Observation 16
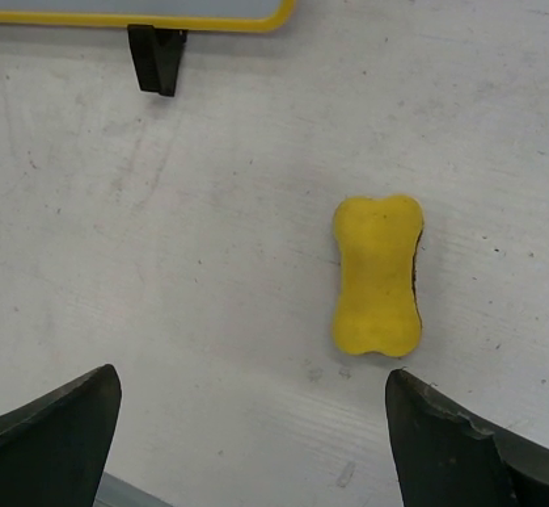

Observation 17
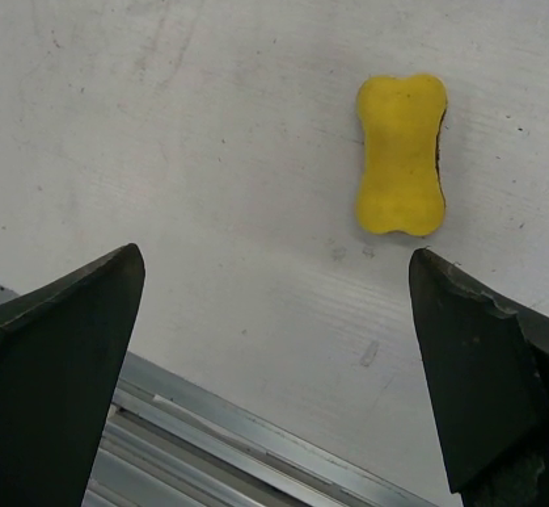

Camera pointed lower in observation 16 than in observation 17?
no
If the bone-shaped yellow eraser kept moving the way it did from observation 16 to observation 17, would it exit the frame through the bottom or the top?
the top
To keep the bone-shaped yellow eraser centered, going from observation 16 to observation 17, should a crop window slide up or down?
up
